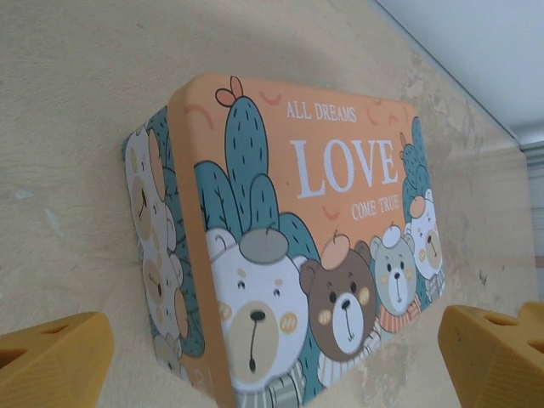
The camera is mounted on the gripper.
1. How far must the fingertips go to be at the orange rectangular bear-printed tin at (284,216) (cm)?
4.7
